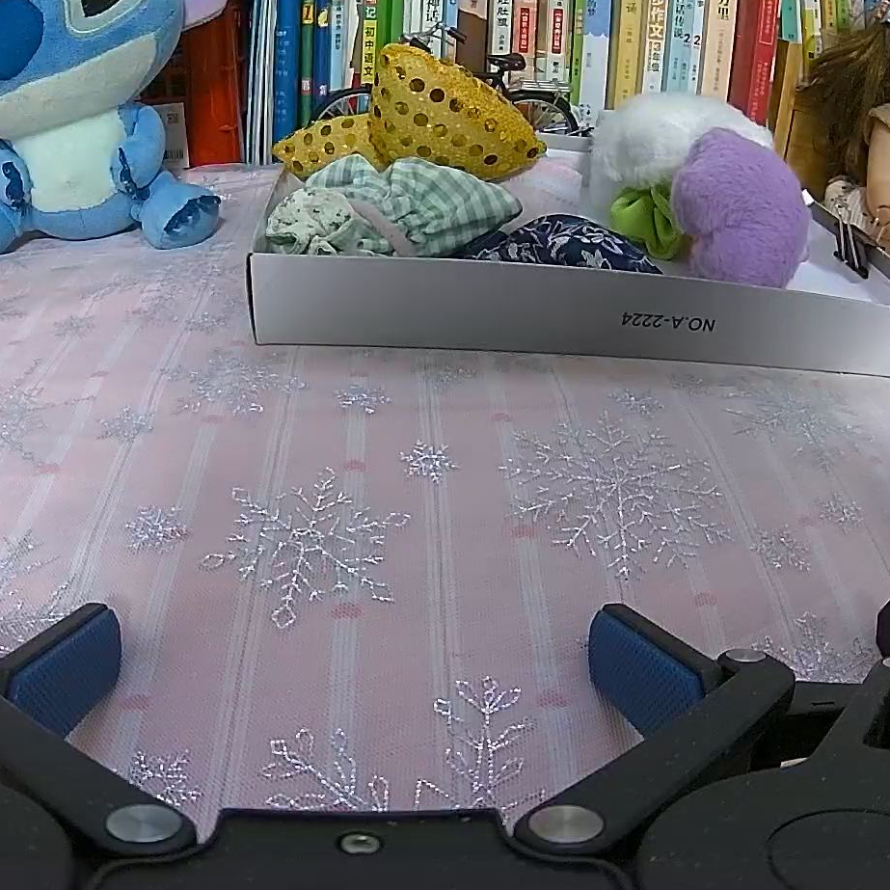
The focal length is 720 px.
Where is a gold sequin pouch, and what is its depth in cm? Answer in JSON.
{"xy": [446, 119], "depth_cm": 26.5}
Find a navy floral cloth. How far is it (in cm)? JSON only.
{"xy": [567, 249], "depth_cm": 25.6}
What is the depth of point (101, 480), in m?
0.193
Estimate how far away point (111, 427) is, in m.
0.213
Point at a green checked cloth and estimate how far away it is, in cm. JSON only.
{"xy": [403, 205], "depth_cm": 26.5}
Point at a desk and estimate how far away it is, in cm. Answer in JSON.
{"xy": [326, 451], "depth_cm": 20.5}
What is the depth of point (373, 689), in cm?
14.3
